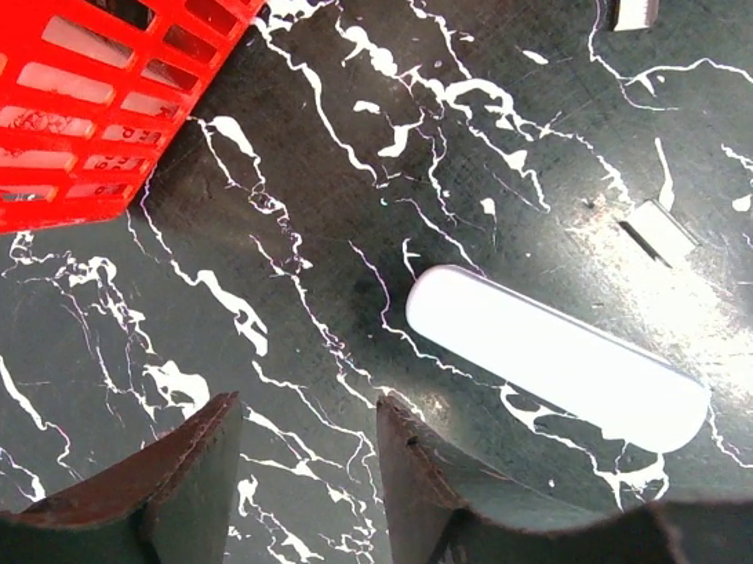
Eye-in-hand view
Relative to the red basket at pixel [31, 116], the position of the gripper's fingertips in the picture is lower.
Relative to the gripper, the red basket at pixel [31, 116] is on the left.
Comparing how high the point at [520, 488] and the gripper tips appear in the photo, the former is lower.
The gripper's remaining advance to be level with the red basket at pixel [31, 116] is 8 cm.
